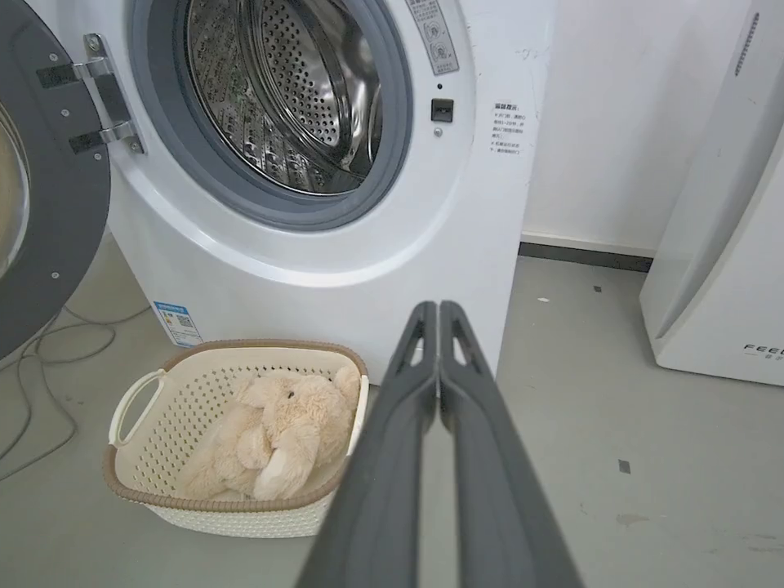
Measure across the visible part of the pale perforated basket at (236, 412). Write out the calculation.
Actual size ≈ 25.6 cm
Edges: (225, 534), (244, 341)
Size in the image = √((244 - 225)² + (534 - 341)²) = 194 px
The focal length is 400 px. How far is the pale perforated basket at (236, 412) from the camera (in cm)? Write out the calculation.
Distance from the camera = focal length × actual size / size in the image = 400 × 25.6 / 194 = 52.8 cm
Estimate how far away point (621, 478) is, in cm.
60.1
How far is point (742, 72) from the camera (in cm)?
54.0
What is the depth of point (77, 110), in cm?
45.0
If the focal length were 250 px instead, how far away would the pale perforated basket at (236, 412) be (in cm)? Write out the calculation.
Distance from the camera = focal length × actual size / size in the image = 250 × 25.6 / 194 = 33.0 cm
